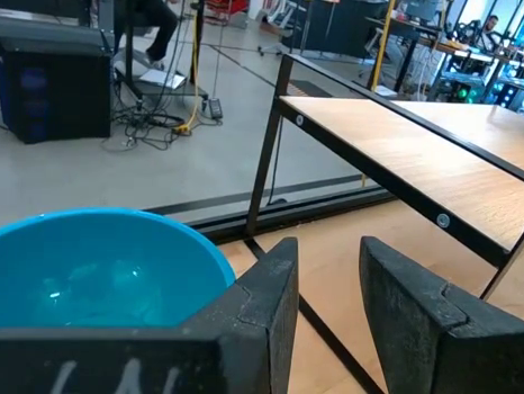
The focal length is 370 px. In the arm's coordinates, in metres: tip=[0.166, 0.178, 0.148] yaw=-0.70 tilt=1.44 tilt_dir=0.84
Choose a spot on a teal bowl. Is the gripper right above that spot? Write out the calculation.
Teal bowl: at (70, 269)
Going straight down, the gripper lands: below the picture
Error right in the picture: about -0.138 m
Error up in the picture: about 0.100 m
Picture right, in the arm's axes = (cos(yaw), sin(yaw)) = (cos(-0.70), sin(-0.70)) = (0.765, -0.644)
Picture up, in the arm's axes = (-sin(yaw), cos(yaw)) = (0.644, 0.765)
Move = error right * picture right + error up * picture up = -0.138 * (0.765, -0.644) + 0.100 * (0.644, 0.765) = (-0.041, 0.165) m
Target = tip + move = (0.166, 0.178) + (-0.041, 0.165) = (0.125, 0.343) m
Distance to move = sqrt((-0.041)^2 + 0.165^2) = 0.170 m
Lined up (within 0.02 m)? 0.170 >= 0.02, so no
